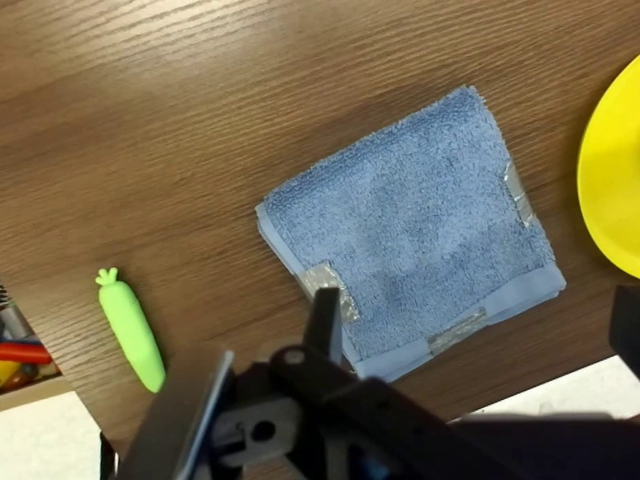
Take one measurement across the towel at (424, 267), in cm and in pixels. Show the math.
True size ~ 16.4 cm
Edge pixels: (358, 140), (463, 340)
Size in the image = sqrt((463 - 358)**2 + (340 - 140)**2) = 226 px
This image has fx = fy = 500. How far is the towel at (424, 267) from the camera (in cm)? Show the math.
Depth = focal length * true size / size in the image = 500 * 16.4 / 226 = 36.3 cm
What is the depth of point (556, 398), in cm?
42.3
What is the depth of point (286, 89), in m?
0.325
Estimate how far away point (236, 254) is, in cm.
35.4
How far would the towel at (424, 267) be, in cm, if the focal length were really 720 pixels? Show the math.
Depth = focal length * true size / size in the image = 720 * 16.4 / 226 = 52.2 cm
